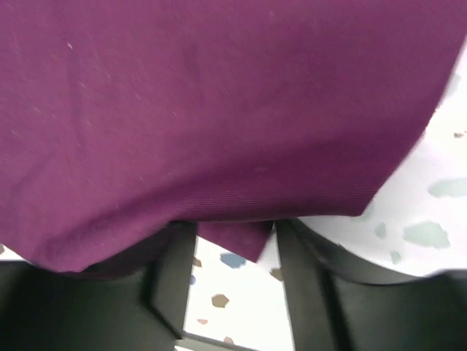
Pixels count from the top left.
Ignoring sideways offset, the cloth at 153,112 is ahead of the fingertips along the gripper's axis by 34 millimetres.
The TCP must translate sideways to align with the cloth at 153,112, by 41 millimetres left.
